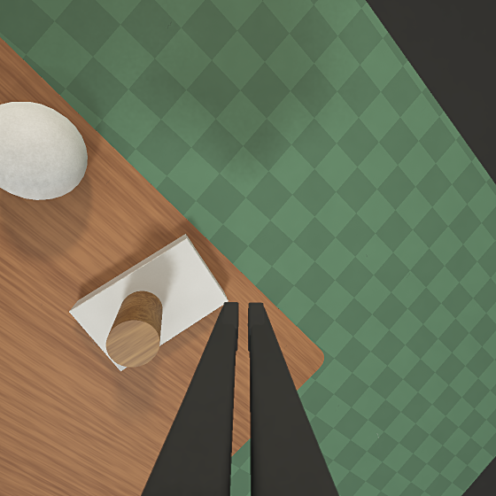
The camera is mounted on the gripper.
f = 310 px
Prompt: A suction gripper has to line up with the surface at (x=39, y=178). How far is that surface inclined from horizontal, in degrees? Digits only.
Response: 38

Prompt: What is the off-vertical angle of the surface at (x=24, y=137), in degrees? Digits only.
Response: 74

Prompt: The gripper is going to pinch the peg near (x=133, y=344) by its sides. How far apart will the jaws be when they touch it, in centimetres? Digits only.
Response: 3

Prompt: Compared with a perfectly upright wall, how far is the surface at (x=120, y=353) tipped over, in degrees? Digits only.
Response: 90

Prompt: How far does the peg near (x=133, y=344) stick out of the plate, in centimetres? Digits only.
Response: 5

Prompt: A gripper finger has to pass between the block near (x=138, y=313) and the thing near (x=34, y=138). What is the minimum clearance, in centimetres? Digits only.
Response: 6

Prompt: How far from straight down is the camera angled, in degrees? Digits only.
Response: 18

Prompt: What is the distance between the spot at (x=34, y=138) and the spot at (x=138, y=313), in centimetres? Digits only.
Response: 10

